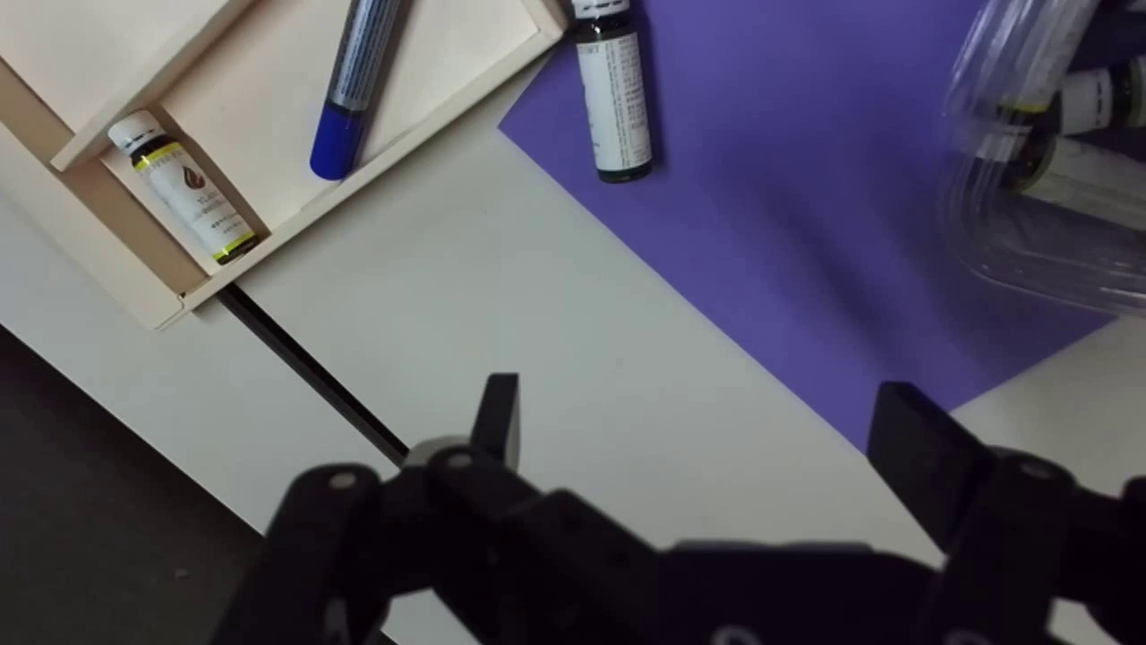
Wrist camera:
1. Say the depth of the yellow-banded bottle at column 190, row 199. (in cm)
32.9 cm
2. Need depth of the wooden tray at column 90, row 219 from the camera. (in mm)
338 mm
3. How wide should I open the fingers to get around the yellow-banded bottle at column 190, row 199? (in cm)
2.4 cm
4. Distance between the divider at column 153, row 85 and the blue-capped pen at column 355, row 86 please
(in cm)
10.4 cm
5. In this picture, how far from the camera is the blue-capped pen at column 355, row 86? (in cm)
28.9 cm
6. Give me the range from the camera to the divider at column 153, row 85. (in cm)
31.0 cm
